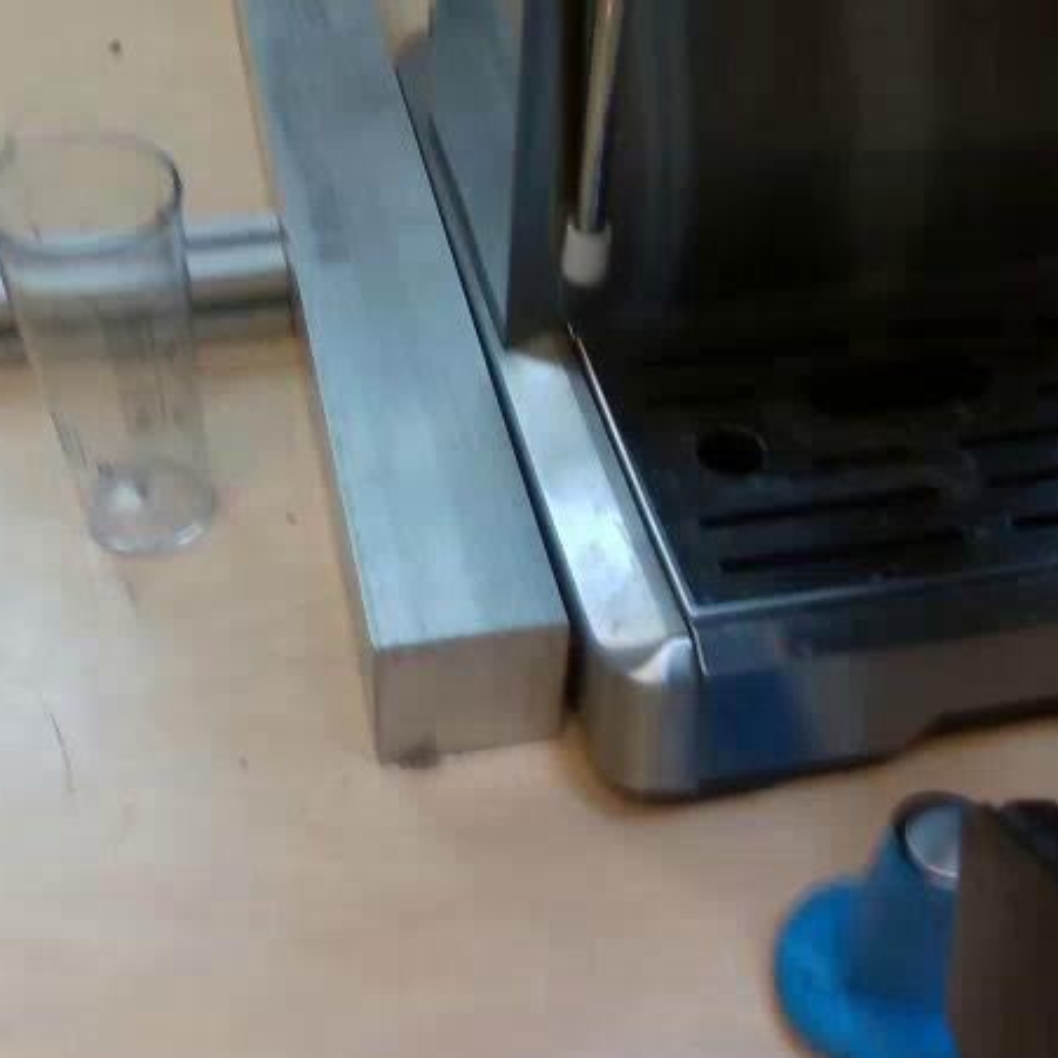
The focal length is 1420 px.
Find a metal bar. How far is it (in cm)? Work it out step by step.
Location: (404, 470)
Edges: (315, 386), (481, 355)
Apparent size = sqrt((481 - 315)^2 + (386 - 355)^2) = 169 px
Actual size: about 5.0 cm
Distance from the camera = focal length * actual size / apparent size = 1420 * 5.0 / 169 = 42.0 cm
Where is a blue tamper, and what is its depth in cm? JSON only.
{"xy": [869, 974], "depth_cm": 32.3}
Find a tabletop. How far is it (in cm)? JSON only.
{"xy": [188, 892], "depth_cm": 36.6}
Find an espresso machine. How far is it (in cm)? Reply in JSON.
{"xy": [869, 470], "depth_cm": 38.1}
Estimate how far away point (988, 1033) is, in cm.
11.3
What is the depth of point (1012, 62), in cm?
37.3
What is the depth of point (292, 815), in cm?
38.1
